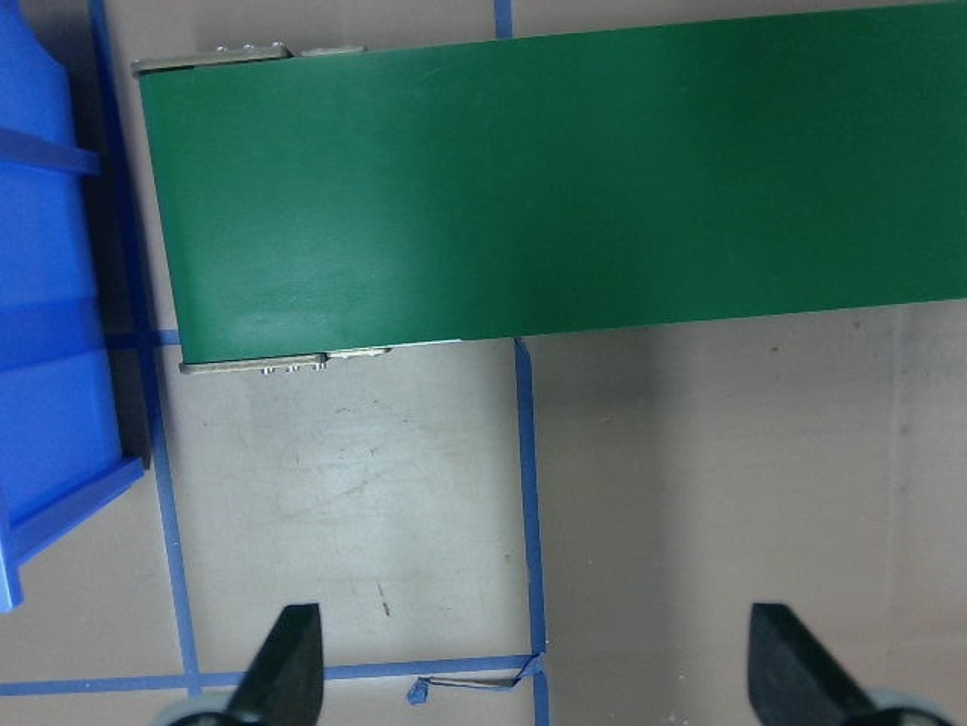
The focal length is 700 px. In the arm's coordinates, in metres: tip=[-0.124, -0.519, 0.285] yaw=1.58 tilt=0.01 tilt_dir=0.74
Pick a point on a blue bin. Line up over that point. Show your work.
Blue bin: pixel (62, 465)
Where the gripper would land: (508, 402)
Offset right in the image ≈ -0.247 m
Offset up in the image ≈ -0.019 m
Image right, in the arm's axes = (cos(yaw), sin(yaw)) = (cos(1.58), sin(1.58)) = (-0.009, 1.000)
Image up, in the arm's axes = (-sin(yaw), cos(yaw)) = (-1.000, -0.009)
Move = offset right × image right + offset up × image up = -0.247 × (-0.009, 1.000) + (-0.019) × (-1.000, -0.009) = (0.021, -0.247) m
Goal = tip + move = (-0.124, -0.519) + (0.021, -0.247) = (-0.103, -0.766) m
Length of the move = √(0.021² + (-0.247)²) = 0.248 m
Lined up before moving (within 0.02 m)? 0.248 ≥ 0.02, so no
